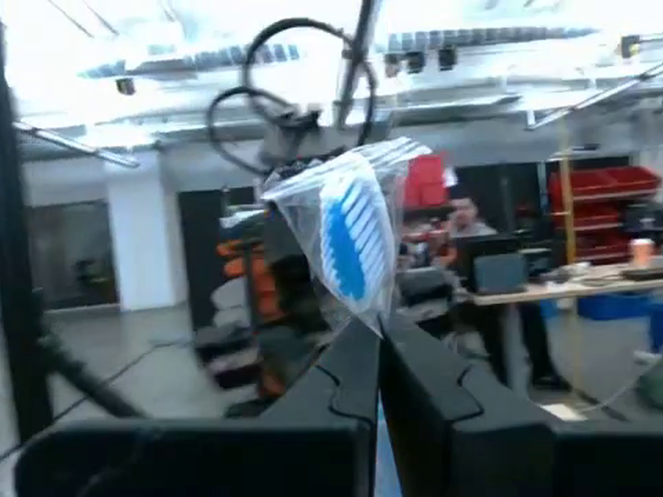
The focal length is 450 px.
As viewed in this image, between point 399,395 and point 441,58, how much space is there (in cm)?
491.0

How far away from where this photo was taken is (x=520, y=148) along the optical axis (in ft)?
16.182

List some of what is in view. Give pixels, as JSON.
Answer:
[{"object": "plastic-wrapped blue-bristled toothbrush", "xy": [351, 242]}]

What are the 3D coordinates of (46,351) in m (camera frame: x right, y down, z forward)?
(-0.340, 0.123, 0.525)

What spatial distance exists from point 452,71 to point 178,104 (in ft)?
9.208

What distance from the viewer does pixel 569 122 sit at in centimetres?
489.1

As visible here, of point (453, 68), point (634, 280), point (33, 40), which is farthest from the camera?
point (453, 68)

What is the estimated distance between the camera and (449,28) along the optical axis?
3.705 metres

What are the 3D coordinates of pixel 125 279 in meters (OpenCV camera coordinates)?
(-2.339, 0.352, 5.021)

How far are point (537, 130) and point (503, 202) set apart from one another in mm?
917

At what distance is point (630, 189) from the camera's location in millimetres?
4534

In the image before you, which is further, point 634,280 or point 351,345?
point 634,280

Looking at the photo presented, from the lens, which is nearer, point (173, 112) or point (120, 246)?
point (173, 112)

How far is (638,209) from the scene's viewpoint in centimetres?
444.8

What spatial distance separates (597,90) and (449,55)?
1.684 meters

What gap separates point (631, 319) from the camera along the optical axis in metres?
3.704

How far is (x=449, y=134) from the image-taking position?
16.313 feet

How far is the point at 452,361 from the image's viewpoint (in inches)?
2.94
